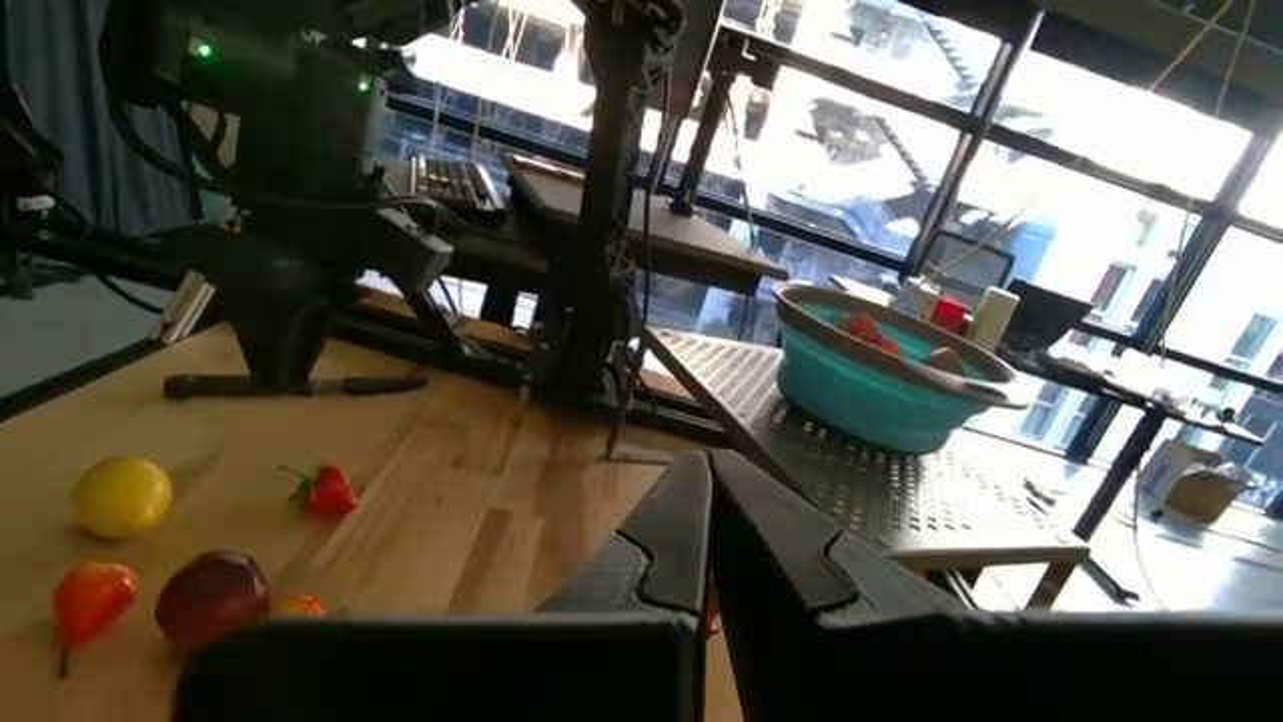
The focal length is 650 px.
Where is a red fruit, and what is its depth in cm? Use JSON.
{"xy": [95, 592], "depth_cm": 30.5}
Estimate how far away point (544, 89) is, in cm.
326.9
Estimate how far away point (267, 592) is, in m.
0.329
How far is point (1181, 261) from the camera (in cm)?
343.5
